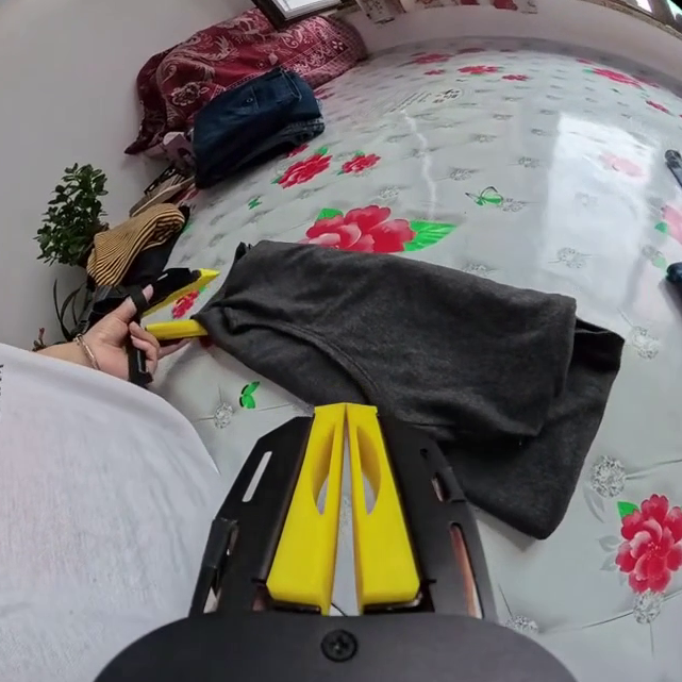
the spot at (227, 372) vs the spot at (251, 518) nearer: the spot at (251, 518)
the spot at (427, 561) vs the spot at (106, 331) nearer: the spot at (427, 561)
the spot at (368, 387) vs the spot at (454, 260) nearer: the spot at (368, 387)
